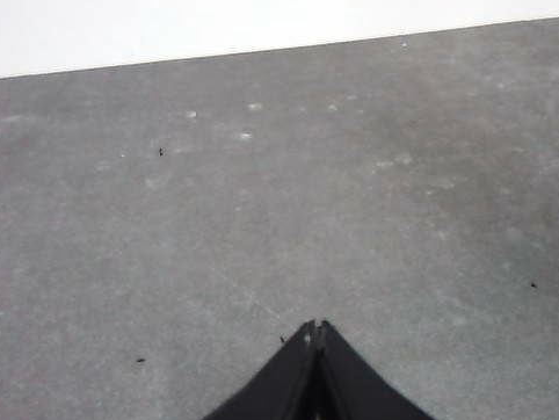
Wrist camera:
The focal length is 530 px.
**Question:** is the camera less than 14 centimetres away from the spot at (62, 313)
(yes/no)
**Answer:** no

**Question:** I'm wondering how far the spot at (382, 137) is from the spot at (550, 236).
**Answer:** 18.3 centimetres

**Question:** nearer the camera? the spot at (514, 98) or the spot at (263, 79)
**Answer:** the spot at (514, 98)

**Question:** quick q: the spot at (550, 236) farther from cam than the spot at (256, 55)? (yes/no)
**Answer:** no

